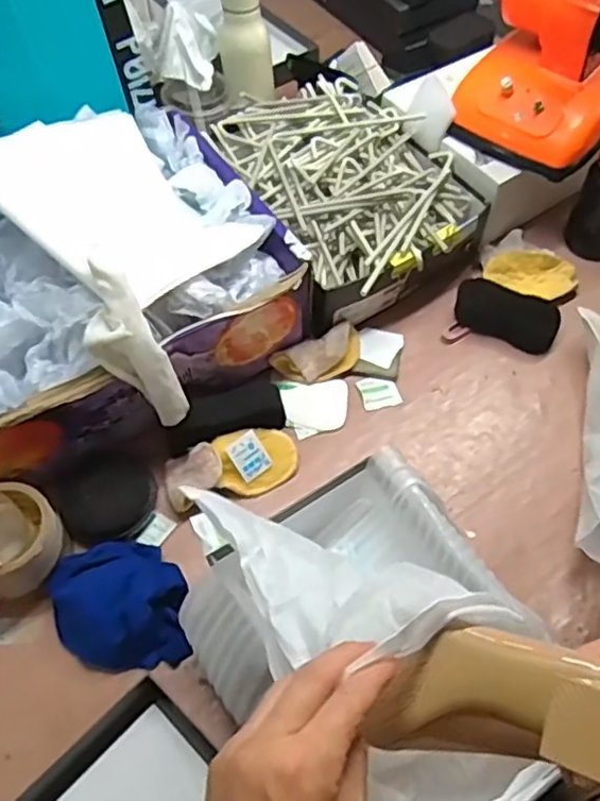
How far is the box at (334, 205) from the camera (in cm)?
85.5
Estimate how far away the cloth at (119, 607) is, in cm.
61.2
